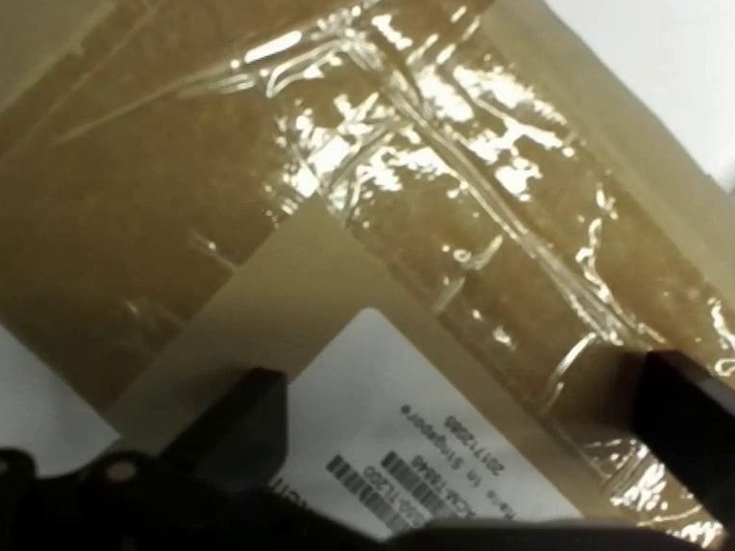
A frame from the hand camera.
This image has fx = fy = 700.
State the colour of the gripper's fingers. Black
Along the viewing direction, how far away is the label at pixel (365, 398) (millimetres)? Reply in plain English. Its depth is about 154mm.
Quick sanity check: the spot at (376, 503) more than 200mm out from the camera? no
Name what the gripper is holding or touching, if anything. Apparently a taped cardboard package
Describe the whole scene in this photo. A brown cardboard package covered in shiny, wrinkled clear tape fills most of the view, with a printed barcode label near the bottom. Dark gripper fingers reach in from the lower left and right edges. The surface visible behind the package is white.
